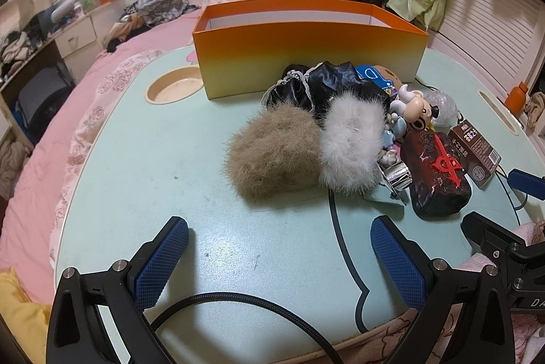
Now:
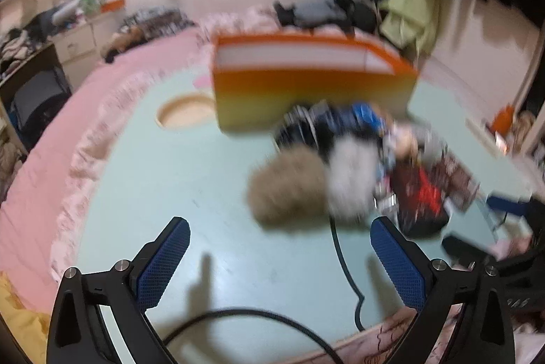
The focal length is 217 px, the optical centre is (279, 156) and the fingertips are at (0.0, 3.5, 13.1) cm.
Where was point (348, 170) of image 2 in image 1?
[347, 131]
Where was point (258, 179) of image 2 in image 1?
[239, 145]
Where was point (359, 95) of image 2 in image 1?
[362, 57]
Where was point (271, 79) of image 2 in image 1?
[260, 39]
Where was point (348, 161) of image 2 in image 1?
[347, 121]
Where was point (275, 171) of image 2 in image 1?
[257, 134]
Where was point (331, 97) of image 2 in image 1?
[330, 59]
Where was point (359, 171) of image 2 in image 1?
[360, 133]
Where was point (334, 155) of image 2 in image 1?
[330, 115]
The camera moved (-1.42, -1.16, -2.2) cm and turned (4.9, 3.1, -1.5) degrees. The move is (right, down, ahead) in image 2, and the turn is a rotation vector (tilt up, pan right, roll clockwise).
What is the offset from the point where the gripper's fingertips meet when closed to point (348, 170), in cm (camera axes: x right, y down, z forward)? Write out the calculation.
Same point in image 1: (347, 131)
Lens distortion: too large to triangulate
Depth by eye ≈ 13.3 cm
Right of the camera = (x - centre x) × depth / focal length = (348 - 279) × 13.3 / 217 = 4.2 cm
Down from the camera = (y - centre y) × depth / focal length = (170 - 156) × 13.3 / 217 = 0.9 cm
From the fingertips = (right, down, depth) - fingertips = (4.2, 0.9, 13.3) - (0.0, 3.5, 13.1) = (4.2, -2.6, 0.2) cm
Is that point where the fingertips would close? no
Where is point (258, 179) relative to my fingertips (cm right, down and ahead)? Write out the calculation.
Same point in image 1: (239, 145)
Lens distortion: small
Without the rotation = (239, 145) rotated by (-4.9, -3.1, 1.5) degrees = (227, 162)
Disparity in x = 227 - 258 = -31 px
Pixels from centre = 227 - 279 = -52 px
Depth = (focal length × move right - pixels from centre × move ahead) / disparity = (217 × (-1.42) - (-52) × (-2.2)) / (-31) = (-308.14 - 114.4) / (-31) = -422.54 / (-31) = 13.6 cm
Right of the camera = (x - centre x) × depth / focal length = (258 - 279) × 13.6 / 217 = -1.3 cm
Down from the camera = (y - centre y) × depth / focal length = (179 - 156) × 13.6 / 217 = 1.4 cm
From the fingertips = (right, down, depth) - fingertips = (-1.3, 1.4, 13.6) - (0.0, 3.5, 13.1) = (-1.3, -2.1, 0.5) cm
Is that point where the fingertips would close? maybe
